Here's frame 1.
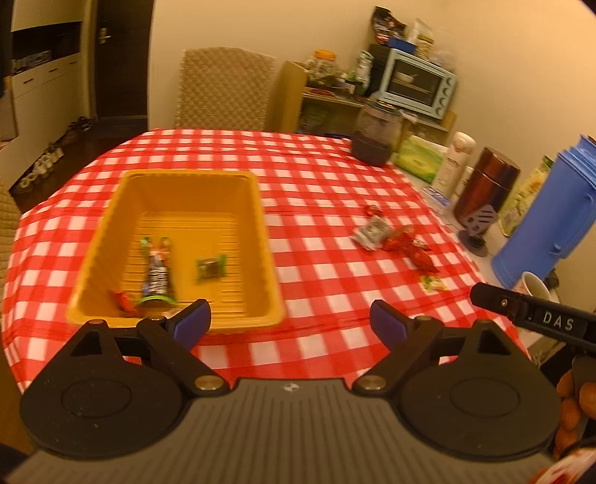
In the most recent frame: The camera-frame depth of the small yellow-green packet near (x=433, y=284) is 16 inches.
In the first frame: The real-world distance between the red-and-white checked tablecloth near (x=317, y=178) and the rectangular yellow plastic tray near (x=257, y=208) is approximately 11 inches.
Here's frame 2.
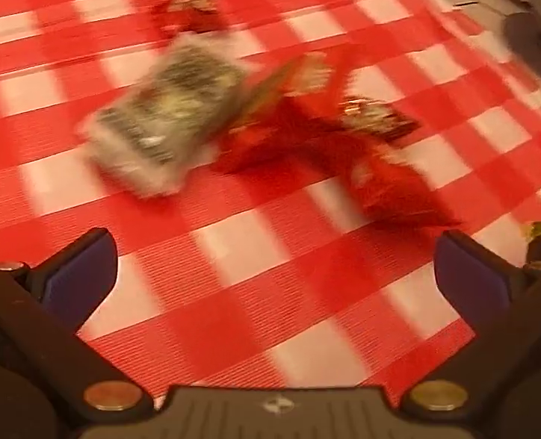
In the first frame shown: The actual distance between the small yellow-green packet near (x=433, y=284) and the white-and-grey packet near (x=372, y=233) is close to 5 inches.
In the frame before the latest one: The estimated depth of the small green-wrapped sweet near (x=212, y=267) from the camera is 13 inches.
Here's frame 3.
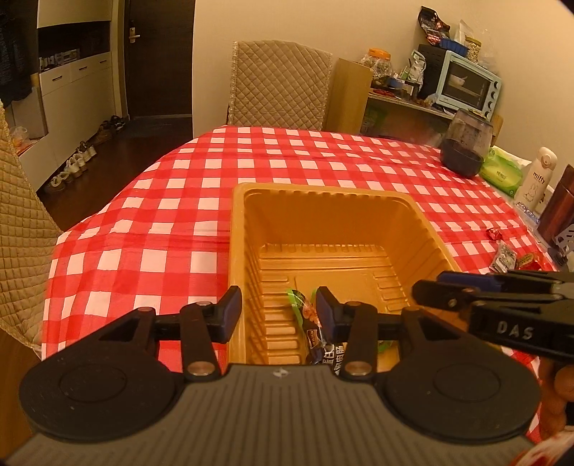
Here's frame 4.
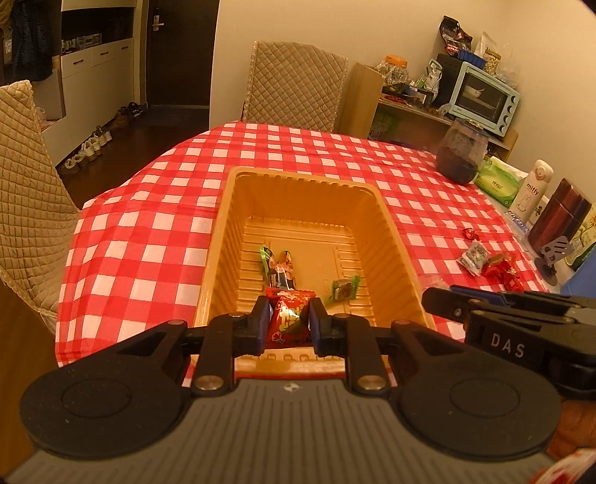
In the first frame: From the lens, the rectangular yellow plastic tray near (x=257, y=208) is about 15 inches away.
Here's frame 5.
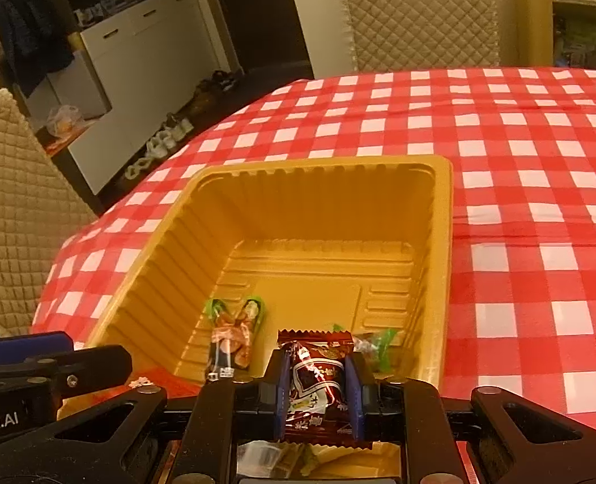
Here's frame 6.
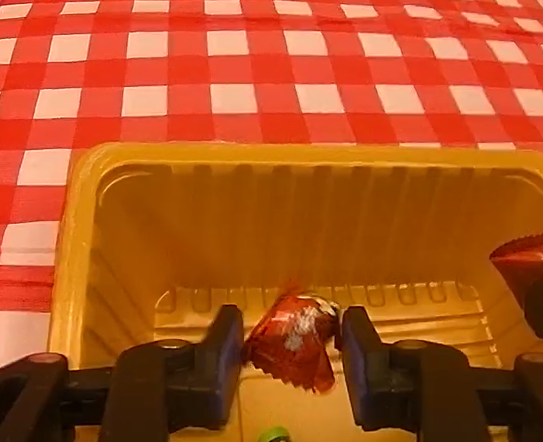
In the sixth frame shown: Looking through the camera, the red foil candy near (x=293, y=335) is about 6 inches away.
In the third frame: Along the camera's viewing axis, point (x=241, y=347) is 6 inches out.
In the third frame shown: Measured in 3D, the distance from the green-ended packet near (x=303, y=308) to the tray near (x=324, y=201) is 5 inches.
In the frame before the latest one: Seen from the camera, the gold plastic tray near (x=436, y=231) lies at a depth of 10 inches.
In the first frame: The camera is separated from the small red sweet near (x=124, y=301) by 10 inches.
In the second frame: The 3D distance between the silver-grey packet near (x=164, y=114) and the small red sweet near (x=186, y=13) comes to 3 inches.
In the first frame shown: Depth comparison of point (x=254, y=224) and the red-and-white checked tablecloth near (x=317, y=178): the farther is the red-and-white checked tablecloth near (x=317, y=178).
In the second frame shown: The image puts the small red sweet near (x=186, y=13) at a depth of 11 inches.
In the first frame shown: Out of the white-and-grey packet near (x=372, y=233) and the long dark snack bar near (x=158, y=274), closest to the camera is the long dark snack bar.
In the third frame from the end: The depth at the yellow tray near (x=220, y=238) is 11 inches.
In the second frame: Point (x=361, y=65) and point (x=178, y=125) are 5 inches apart.
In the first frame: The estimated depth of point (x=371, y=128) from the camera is 27 inches.
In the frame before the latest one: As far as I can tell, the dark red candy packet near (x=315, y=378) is 5 inches from the camera.
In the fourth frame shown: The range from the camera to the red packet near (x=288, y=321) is 5 inches.
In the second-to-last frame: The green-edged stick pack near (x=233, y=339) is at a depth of 11 inches.
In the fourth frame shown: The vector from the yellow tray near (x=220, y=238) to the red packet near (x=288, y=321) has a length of 6 inches.
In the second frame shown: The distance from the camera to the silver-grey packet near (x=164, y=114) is 9 inches.
